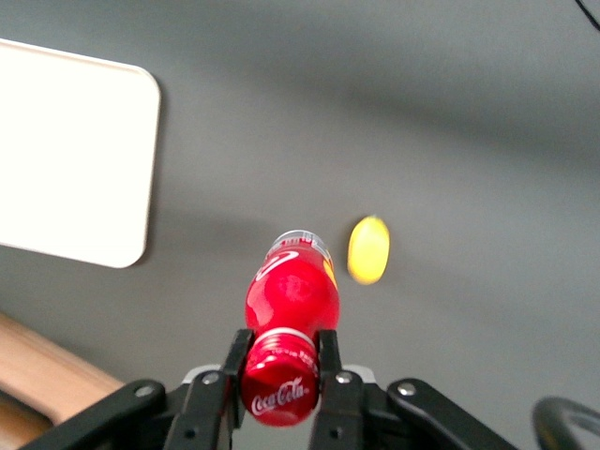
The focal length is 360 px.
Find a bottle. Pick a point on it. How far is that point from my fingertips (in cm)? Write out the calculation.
Where the fingertips would meet: at (281, 349), depth ≈ 15.5 cm
Bottle: at (291, 291), depth ≈ 16.5 cm
Forward = object depth − fingertip depth = 16.5 − 15.5 = 1.0 cm
Right of the fingertips ≈ 0.4 cm
Down from the fingertips ≈ -2.3 cm
Distance = √(forward² + right² + down²) = √(1.0² + 0.4² + (-2.3)²) = 2.5 cm
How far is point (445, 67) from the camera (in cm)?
44.8
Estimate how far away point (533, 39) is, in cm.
44.0
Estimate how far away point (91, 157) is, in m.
0.476
